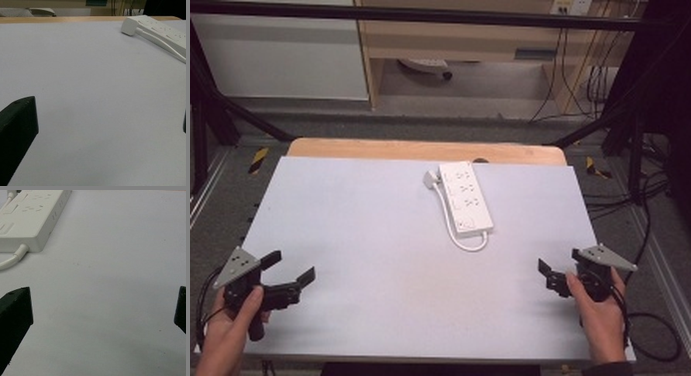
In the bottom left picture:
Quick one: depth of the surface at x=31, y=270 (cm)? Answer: Around 19.8 cm.
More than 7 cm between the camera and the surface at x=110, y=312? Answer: Yes.
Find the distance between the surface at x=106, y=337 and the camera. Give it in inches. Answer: Around 5.3 in.
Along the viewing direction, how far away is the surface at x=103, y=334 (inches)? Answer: Around 5.4 in.
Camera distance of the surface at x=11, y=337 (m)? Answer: Around 0.071 m.
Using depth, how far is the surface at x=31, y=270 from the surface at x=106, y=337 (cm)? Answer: Around 12.0 cm.
